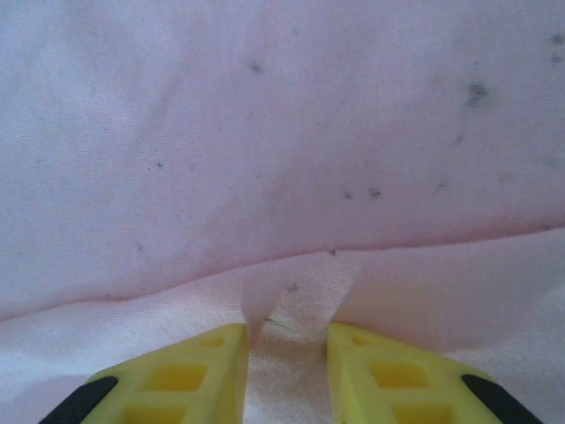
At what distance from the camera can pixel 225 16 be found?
8.8cm

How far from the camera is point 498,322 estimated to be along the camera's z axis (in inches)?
3.02

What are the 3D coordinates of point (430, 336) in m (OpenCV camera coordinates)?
(0.035, 0.031, 0.084)

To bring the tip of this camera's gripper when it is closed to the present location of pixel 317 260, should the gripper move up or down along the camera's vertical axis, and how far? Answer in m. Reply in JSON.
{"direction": "up", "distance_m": 0.022}

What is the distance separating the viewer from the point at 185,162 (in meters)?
0.10

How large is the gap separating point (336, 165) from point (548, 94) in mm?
45

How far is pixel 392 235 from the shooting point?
8.3 cm

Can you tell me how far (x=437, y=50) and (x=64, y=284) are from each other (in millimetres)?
136

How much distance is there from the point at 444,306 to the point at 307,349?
0.126 feet

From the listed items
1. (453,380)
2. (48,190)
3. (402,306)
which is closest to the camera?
(453,380)

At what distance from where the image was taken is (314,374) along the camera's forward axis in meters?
0.10

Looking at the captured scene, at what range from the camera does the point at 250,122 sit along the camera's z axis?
0.09 meters

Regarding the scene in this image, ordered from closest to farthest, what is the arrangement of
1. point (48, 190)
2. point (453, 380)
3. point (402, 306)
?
point (453, 380) < point (402, 306) < point (48, 190)

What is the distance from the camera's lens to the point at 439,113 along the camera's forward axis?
7.6 centimetres

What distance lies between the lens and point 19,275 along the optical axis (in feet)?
0.42

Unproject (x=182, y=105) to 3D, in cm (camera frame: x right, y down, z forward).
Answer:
(-2.9, -2.9, 9.6)

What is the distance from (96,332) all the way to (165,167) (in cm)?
6.5

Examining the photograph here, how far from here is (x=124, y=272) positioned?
0.364 ft

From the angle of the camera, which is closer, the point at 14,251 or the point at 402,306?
the point at 402,306

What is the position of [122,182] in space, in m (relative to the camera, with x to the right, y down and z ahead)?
(-0.051, -0.008, 0.106)

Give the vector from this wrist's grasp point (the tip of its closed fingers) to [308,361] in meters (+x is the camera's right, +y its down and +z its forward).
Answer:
(0.006, 0.008, 0.004)

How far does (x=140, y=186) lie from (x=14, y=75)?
0.06 m

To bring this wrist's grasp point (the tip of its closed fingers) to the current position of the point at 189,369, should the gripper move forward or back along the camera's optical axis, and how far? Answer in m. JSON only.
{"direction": "back", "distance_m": 0.023}

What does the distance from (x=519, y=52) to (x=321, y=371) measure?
0.09m

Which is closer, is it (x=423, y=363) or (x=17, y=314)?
(x=423, y=363)

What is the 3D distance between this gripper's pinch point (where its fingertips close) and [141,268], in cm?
5.1

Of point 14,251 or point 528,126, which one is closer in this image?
point 528,126
